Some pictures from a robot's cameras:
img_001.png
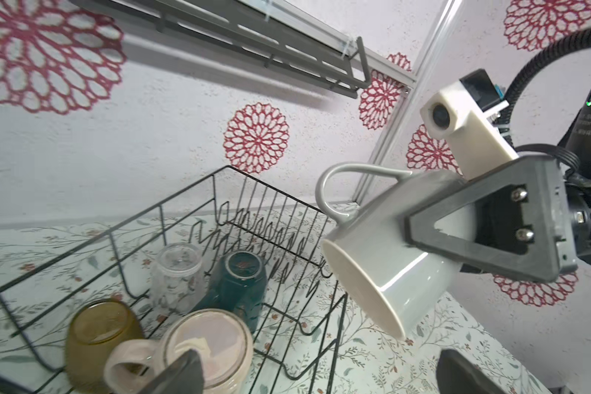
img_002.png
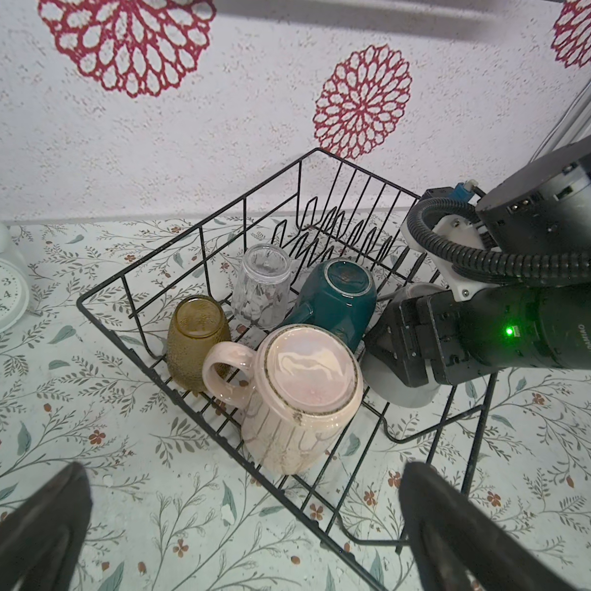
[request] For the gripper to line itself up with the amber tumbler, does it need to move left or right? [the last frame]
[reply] left
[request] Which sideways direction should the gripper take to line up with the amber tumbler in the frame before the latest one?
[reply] left
